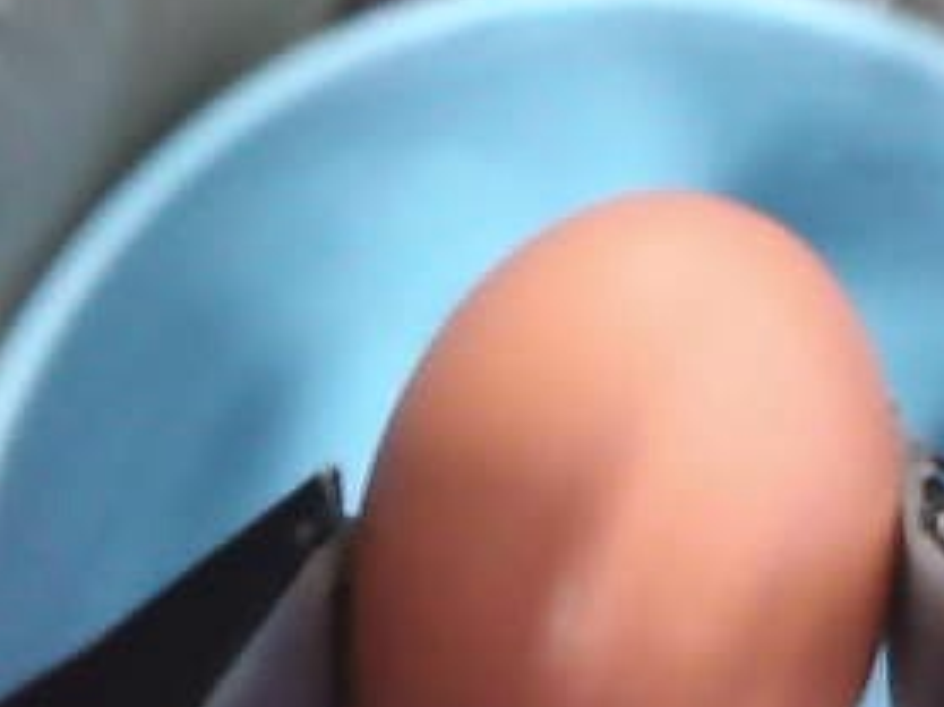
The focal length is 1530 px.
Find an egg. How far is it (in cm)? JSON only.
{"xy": [629, 531], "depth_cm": 10.3}
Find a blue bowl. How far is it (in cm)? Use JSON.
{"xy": [222, 338], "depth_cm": 15.2}
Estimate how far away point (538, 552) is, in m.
0.103
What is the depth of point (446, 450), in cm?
10.9
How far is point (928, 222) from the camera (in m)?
0.151
